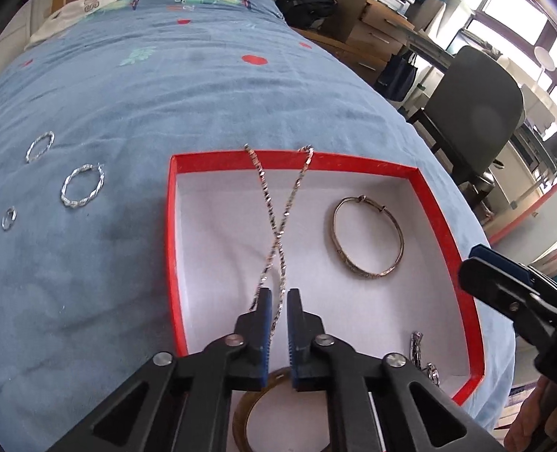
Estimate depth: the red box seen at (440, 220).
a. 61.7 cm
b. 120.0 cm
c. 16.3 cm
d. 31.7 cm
c.
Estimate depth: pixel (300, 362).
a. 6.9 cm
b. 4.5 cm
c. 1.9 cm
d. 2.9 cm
a.
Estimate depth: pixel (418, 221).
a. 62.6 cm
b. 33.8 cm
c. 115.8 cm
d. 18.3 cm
d.
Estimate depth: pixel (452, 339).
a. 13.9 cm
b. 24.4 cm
a.
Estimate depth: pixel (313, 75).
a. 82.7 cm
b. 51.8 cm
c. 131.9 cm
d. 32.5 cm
d.
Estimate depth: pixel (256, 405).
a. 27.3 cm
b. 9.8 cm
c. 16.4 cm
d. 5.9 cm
b.
